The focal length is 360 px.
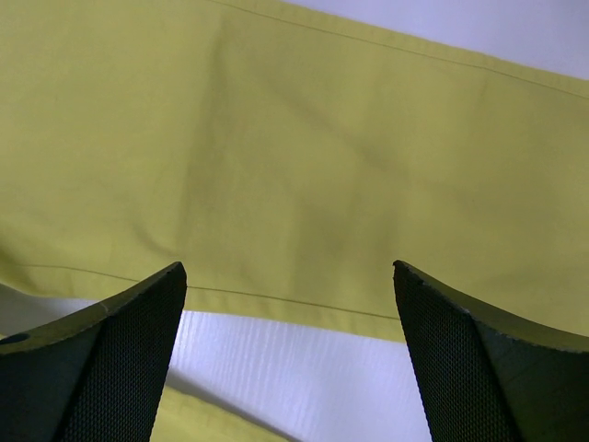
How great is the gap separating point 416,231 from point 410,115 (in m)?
0.08

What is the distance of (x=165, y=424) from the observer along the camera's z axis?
249 mm

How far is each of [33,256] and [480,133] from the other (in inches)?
12.65

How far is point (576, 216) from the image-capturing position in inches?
9.28

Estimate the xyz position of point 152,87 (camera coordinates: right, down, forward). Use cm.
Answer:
(-9.9, -9.5, 25.1)

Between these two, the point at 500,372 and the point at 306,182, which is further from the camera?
the point at 306,182

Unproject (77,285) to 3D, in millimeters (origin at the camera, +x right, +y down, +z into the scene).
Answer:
(-151, 45, 251)

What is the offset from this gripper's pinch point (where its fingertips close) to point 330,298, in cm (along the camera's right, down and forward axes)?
(2.8, 3.1, 9.6)

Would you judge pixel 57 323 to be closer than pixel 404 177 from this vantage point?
Yes

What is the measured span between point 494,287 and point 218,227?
191 mm

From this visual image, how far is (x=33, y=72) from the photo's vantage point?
25.6cm

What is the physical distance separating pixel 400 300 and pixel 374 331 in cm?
11.1

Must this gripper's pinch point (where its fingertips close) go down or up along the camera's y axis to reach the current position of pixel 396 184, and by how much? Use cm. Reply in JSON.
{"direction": "up", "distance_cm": 4.6}

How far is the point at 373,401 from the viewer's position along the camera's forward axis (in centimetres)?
24.4

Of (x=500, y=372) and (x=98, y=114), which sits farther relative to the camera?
(x=98, y=114)

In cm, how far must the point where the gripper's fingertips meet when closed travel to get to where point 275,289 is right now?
10.1

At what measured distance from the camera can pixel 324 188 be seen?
0.805 ft

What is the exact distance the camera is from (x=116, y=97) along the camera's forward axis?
253 millimetres

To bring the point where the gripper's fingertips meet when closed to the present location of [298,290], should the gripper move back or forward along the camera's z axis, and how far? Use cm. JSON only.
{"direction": "forward", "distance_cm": 9.7}

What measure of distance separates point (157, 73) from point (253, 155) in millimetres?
90

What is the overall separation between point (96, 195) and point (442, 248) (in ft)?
0.80

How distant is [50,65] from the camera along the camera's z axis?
0.838 feet

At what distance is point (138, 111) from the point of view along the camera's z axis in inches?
9.91

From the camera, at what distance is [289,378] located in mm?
247

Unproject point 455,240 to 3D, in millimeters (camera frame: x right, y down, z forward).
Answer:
(109, 13, 240)
